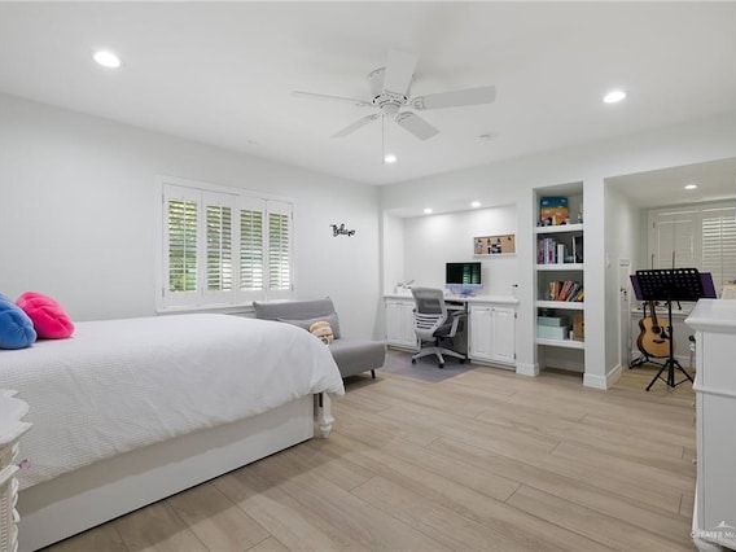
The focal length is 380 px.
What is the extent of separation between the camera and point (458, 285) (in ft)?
18.4

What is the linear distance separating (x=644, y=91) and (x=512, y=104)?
0.93 meters

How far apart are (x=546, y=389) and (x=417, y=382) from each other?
4.31 feet

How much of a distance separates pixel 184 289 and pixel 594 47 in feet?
12.5

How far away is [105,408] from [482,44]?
2.81m

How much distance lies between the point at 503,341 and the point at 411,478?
294cm

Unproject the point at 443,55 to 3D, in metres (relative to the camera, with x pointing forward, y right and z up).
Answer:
(2.40, 0.47, 1.38)

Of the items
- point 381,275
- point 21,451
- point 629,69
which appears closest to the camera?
point 21,451

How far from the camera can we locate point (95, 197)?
3172 millimetres

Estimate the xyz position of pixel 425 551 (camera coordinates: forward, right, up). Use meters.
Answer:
(1.65, 0.25, -1.19)

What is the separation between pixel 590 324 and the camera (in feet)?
13.6

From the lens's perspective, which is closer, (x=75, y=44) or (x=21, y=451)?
(x=21, y=451)

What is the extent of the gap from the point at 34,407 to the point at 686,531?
9.49 ft

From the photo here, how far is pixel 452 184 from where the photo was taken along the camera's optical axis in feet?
17.0

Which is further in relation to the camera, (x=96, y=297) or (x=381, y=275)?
(x=381, y=275)

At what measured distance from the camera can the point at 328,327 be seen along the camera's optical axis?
14.2ft

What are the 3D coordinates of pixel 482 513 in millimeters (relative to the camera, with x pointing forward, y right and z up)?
(1921, 568, -1186)

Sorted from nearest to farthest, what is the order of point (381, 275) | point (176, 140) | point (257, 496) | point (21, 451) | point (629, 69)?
point (21, 451) < point (257, 496) < point (629, 69) < point (176, 140) < point (381, 275)

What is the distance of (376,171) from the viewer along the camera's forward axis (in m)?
5.13

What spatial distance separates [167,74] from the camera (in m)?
2.54

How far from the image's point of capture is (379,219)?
6.08 metres

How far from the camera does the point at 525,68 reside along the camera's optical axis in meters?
2.59

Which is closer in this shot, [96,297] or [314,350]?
[314,350]
